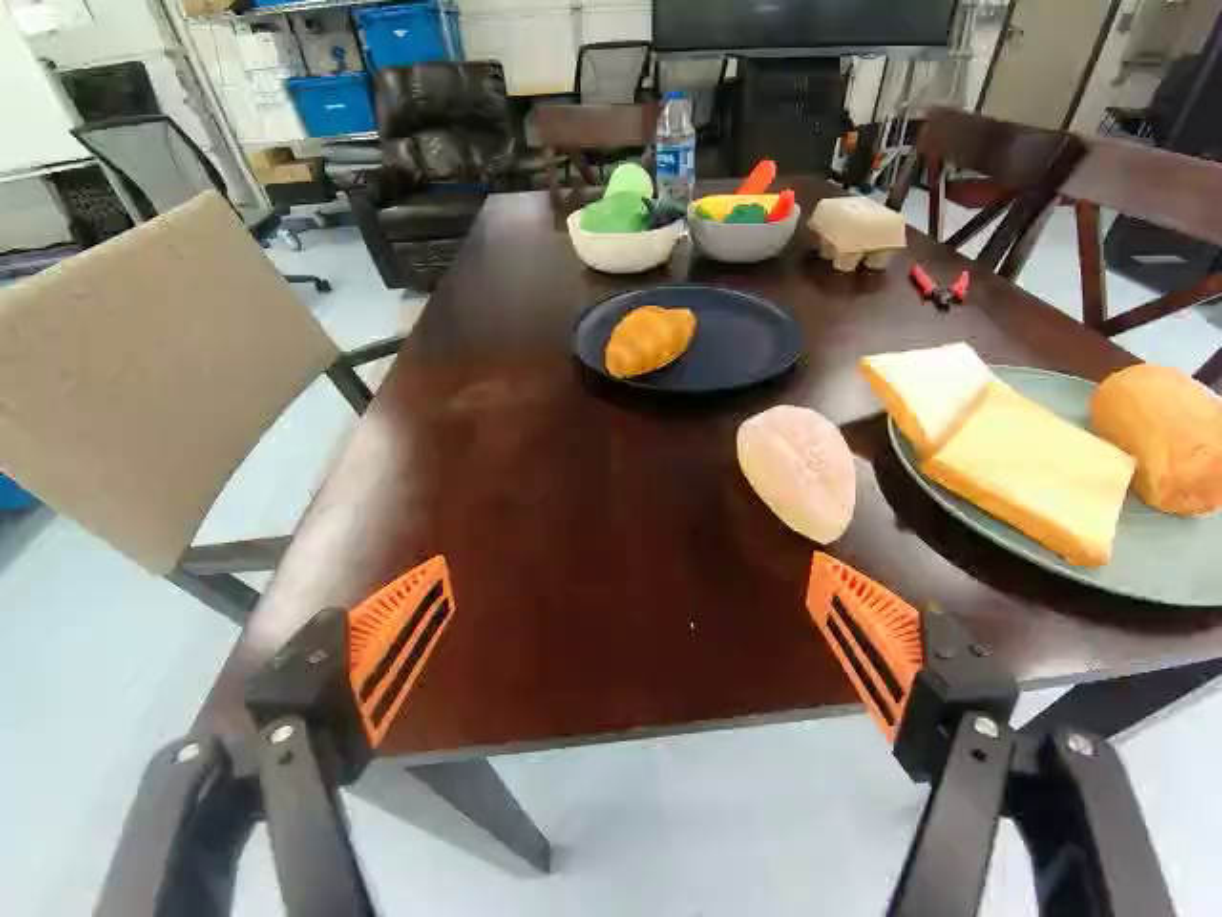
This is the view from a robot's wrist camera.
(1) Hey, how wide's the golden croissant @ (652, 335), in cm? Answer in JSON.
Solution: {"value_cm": 6.6}
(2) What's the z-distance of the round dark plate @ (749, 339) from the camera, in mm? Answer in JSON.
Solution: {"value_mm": 515}
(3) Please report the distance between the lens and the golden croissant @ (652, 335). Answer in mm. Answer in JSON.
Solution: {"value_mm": 439}
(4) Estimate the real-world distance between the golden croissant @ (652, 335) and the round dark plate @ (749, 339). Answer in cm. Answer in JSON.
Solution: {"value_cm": 13.8}
